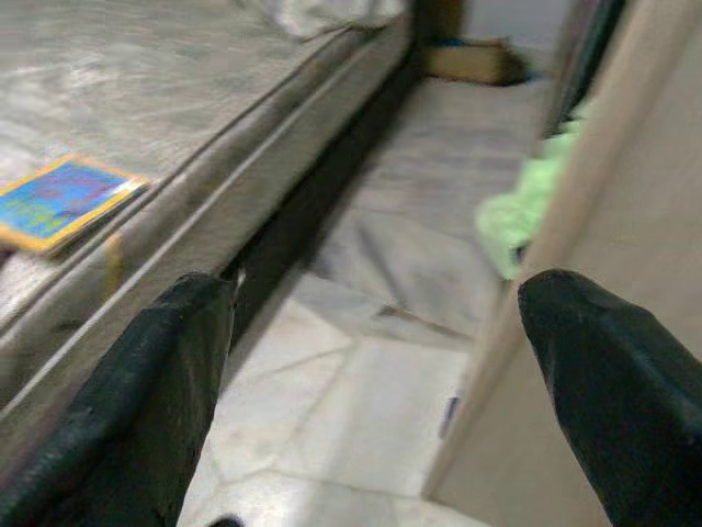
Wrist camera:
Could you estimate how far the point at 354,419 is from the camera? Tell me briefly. From the viewpoint of this photo, the point at 354,419 is 79.7 cm away.
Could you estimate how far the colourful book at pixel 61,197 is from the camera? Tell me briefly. From the viewpoint of this photo, the colourful book at pixel 61,197 is 57.3 cm away.
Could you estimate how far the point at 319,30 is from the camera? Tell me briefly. From the viewpoint of this photo, the point at 319,30 is 97.5 cm away.
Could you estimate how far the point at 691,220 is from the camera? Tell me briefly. From the viewpoint of this photo, the point at 691,220 is 20.6 cm away.
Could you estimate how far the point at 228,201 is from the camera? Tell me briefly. From the viewpoint of this photo, the point at 228,201 is 72.1 cm away.
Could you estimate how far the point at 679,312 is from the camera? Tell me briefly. From the viewpoint of this photo, the point at 679,312 is 24.4 cm away.
